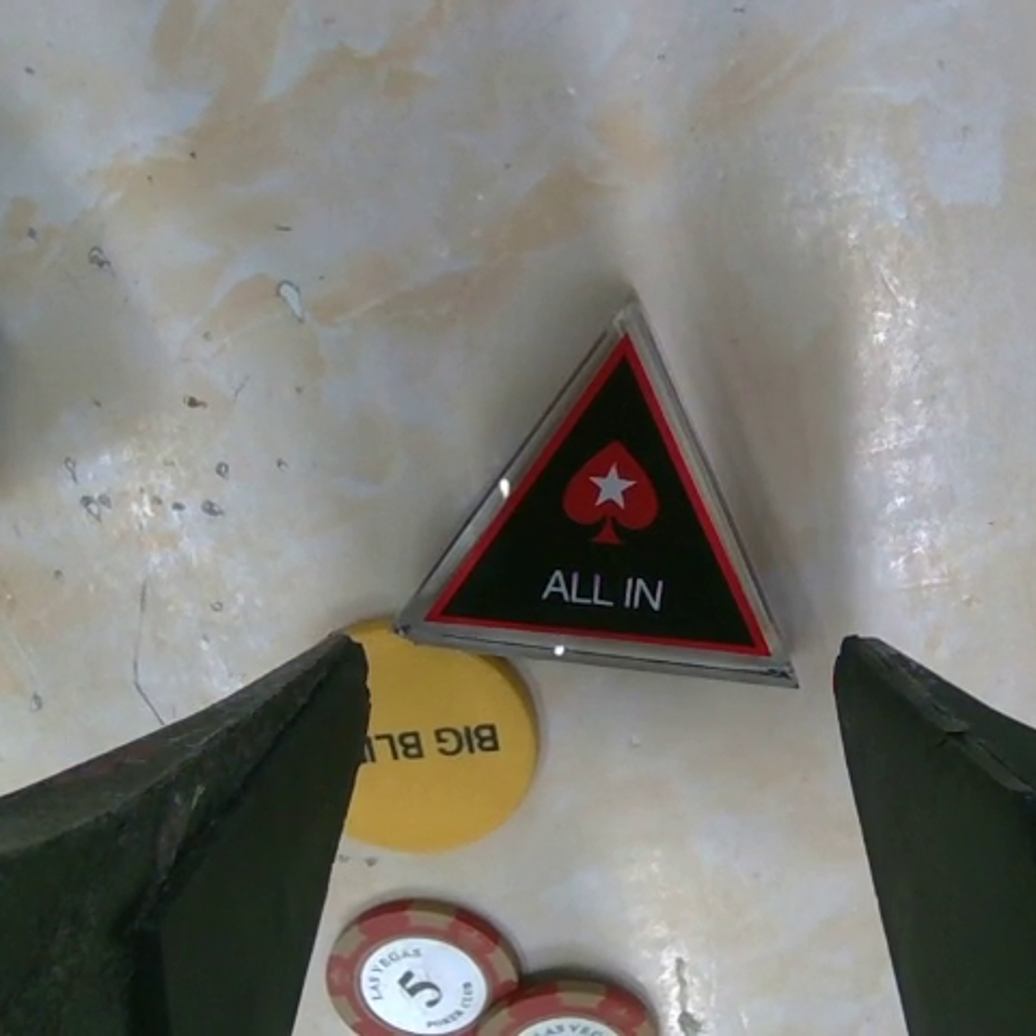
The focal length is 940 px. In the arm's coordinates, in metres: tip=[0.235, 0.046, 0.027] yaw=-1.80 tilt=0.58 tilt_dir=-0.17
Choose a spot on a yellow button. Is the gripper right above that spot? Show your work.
Yellow button: pixel (456, 743)
Spot straight below the gripper: (609, 632)
Error right in the image ≈ -0.028 m
Error up in the image ≈ -0.025 m
Image right, in the arm's axes = (cos(yaw), sin(yaw)) = (cos(-1.80), sin(-1.80)) = (-0.227, -0.974)
Image up, in the arm's axes = (-sin(yaw), cos(yaw)) = (0.974, -0.227)
Move = error right * image right + error up * image up = -0.028 * (-0.227, -0.974) + (-0.025) * (0.974, -0.227) = (-0.018, 0.033) m
Goal = tip + move = (0.235, 0.046) + (-0.018, 0.033) = (0.217, 0.079) m
Distance to move = sqrt((-0.018)^2 + 0.033^2) = 0.038 m
Lined up (within 0.02 m)? 0.038 >= 0.02, so no
